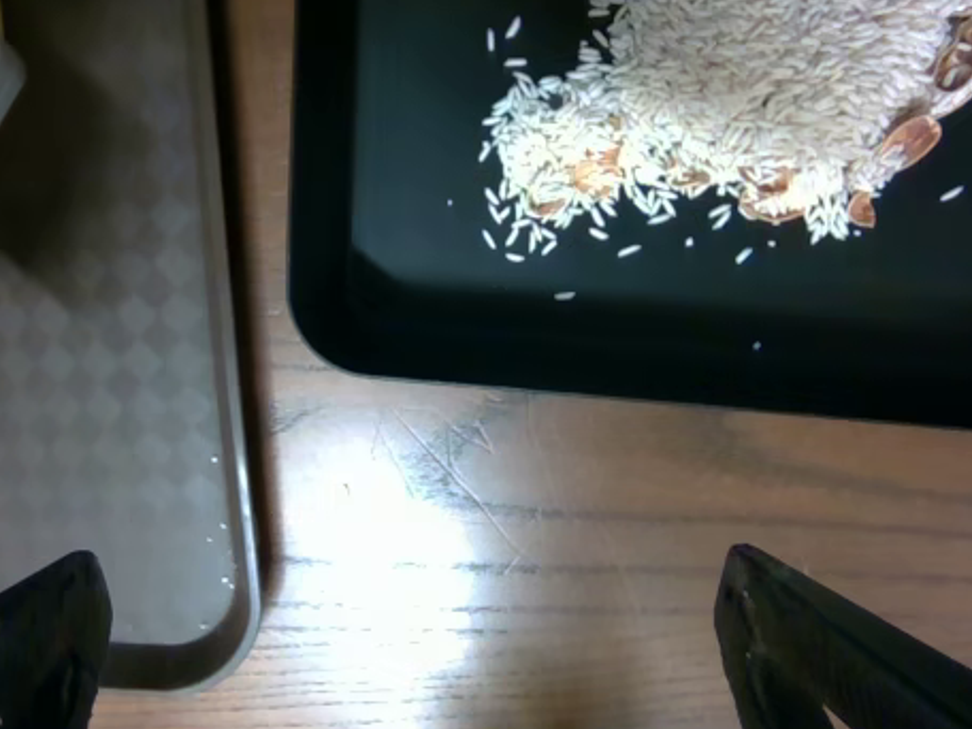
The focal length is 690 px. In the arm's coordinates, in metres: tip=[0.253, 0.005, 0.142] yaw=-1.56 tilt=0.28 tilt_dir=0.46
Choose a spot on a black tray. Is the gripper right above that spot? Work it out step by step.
Black tray: at (913, 320)
Going straight down, the gripper lands at: (456, 379)
Gap right in the image ≈ 0.146 m
Gap up in the image ≈ 0.024 m
Image right, in the arm's axes = (cos(yaw), sin(yaw)) = (cos(-1.56), sin(-1.56)) = (0.011, -1.000)
Image up, in the arm's axes = (-sin(yaw), cos(yaw)) = (1.000, 0.011)
Move = gap right * image right + gap up * image up = 0.146 * (0.011, -1.000) + 0.024 * (1.000, 0.011) = (0.026, -0.146) m
Target = tip + move = (0.253, 0.005) + (0.026, -0.146) = (0.279, -0.141) m
Distance to move = sqrt(0.026^2 + (-0.146)^2) = 0.148 m
Lined up (within 0.02 m)? 0.148 >= 0.02, so no
